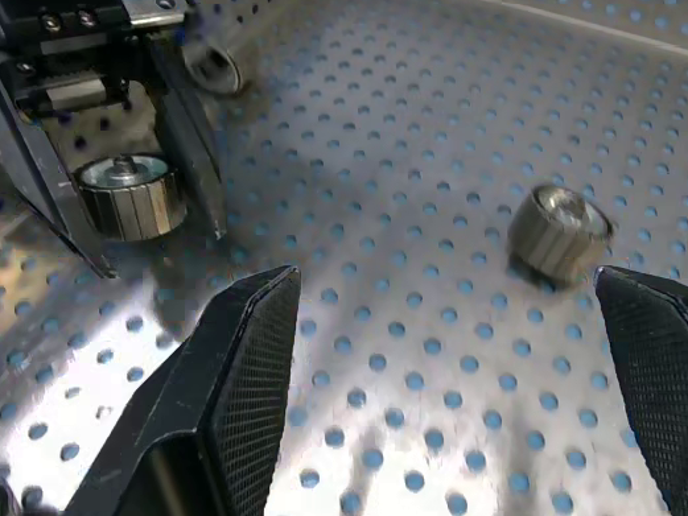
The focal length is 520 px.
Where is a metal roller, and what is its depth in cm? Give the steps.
Position in the image: (559, 232)
Endpoints: (518, 208), (598, 256)
Size in pixels = sqrt((598 - 518)^2 + (256 - 208)^2) = 93 px
Physical size: about 4.0 cm
Distance = focal length * physical size / size in pixels = 520 * 4.0 / 93 = 22.4 cm
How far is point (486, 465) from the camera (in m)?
0.179
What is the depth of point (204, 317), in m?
0.076
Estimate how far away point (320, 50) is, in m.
0.320
